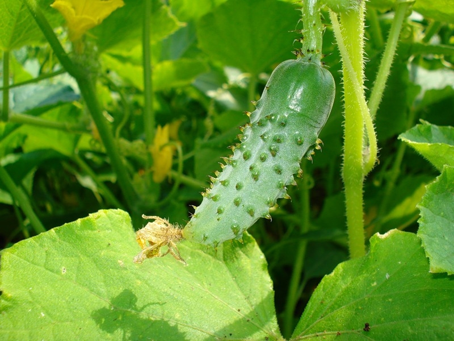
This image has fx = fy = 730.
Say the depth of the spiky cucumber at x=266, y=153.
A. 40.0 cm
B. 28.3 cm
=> B. 28.3 cm
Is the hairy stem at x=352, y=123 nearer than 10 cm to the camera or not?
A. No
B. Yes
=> A. No
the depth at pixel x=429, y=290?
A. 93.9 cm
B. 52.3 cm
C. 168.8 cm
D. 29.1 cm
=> D. 29.1 cm
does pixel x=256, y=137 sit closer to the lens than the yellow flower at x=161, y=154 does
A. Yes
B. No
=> A. Yes
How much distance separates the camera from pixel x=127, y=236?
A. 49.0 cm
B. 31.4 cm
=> B. 31.4 cm
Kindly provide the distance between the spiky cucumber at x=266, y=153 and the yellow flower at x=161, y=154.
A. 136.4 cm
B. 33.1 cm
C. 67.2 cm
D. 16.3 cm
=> D. 16.3 cm
